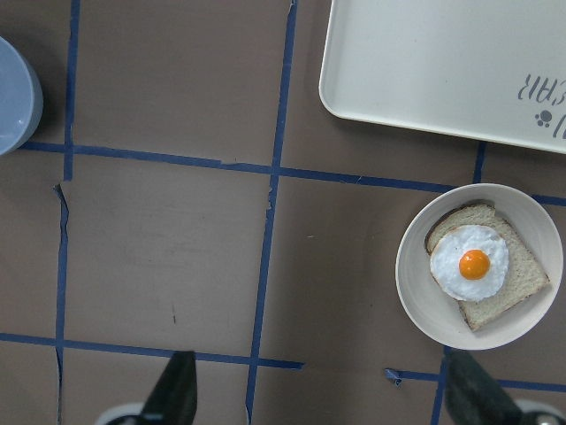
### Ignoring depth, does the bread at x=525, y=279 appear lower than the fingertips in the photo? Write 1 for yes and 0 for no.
0.

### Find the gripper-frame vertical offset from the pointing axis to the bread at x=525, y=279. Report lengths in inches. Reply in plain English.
The up/down move of the end effector in its own frame that lines it up with the bread at x=525, y=279 is 2.1 inches down.

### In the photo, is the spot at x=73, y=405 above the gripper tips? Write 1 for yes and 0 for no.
0.

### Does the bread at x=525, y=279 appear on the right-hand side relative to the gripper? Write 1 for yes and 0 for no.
1

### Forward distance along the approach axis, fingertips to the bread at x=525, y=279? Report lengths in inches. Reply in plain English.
To be level with the bread at x=525, y=279, the gripper must still advance 12.6 inches.

